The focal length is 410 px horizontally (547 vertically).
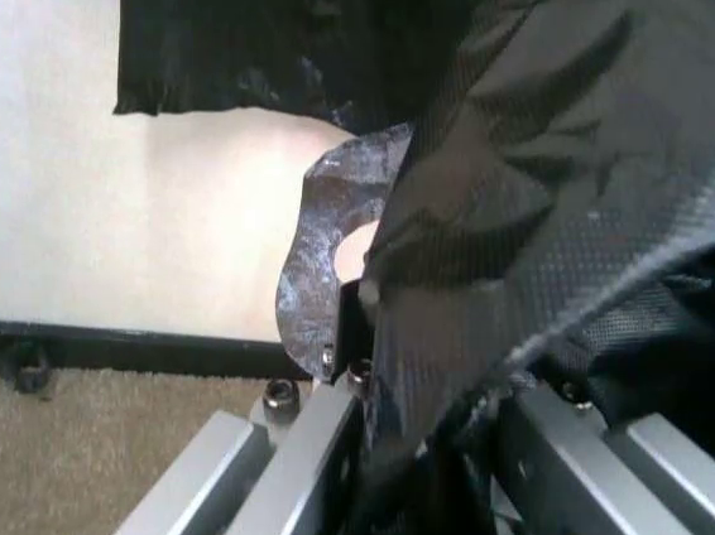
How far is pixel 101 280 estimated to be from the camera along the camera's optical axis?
16.60 inches

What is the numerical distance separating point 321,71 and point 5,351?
15.71 inches

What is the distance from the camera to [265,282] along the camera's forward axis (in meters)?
0.48

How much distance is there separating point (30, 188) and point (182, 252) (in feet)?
0.42

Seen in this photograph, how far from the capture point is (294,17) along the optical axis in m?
0.29

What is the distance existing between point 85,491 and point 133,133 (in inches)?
10.85

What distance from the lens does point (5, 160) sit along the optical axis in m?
0.33

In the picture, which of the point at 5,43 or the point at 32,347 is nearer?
the point at 5,43

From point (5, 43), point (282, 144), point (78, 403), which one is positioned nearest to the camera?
point (5, 43)

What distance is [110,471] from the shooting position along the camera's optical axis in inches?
16.89

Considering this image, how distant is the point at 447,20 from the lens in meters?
0.32

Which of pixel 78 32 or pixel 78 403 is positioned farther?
pixel 78 403

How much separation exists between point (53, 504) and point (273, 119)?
0.35m

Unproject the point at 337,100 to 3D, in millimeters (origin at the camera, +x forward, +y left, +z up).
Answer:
(356, 17, 108)

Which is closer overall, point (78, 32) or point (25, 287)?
point (78, 32)

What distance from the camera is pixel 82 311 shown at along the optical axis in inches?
17.22

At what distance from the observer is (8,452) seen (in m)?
0.40

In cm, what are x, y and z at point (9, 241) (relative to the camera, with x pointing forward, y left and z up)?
(37.4, 31.7, 1.8)

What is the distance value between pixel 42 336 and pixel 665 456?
0.53 meters

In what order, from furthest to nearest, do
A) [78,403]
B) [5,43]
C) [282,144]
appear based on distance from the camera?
[78,403] > [282,144] > [5,43]

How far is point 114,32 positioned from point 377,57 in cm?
19.7

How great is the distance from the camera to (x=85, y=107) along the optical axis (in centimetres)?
32.5

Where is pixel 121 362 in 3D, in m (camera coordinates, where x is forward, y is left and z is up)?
(0.483, 0.277, -0.084)
